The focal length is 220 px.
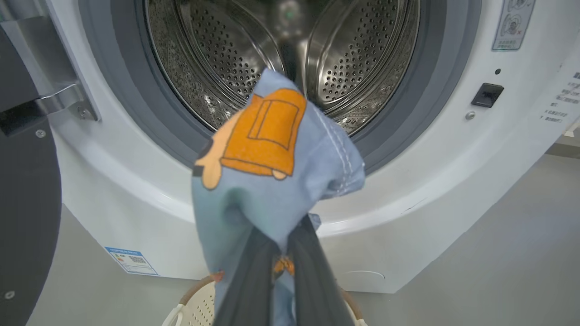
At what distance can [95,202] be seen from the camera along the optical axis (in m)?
0.28

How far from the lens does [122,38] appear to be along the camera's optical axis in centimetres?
17.2

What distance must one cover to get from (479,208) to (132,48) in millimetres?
415

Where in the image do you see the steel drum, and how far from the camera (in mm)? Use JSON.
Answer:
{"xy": [344, 58], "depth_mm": 442}

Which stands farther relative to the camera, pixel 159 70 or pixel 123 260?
pixel 123 260

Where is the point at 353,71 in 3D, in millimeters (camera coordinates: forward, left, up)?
(455, -136, 183)

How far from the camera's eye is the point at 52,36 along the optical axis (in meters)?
0.16

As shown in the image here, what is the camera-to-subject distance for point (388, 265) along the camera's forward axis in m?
0.37

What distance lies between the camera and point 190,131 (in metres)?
0.26

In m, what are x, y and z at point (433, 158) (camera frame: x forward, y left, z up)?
(0.238, -0.159, 0.001)

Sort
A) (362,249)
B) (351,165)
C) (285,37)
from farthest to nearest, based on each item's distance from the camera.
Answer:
1. (285,37)
2. (362,249)
3. (351,165)

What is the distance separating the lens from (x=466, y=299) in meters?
0.47

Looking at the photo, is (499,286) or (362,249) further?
(499,286)

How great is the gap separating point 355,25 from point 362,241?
15.04 inches

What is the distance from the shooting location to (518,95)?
18.4 cm

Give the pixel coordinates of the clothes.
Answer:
(271, 181)

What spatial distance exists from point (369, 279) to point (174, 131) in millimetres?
420

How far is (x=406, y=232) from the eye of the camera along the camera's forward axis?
1.009 ft

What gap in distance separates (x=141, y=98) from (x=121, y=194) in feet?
0.44
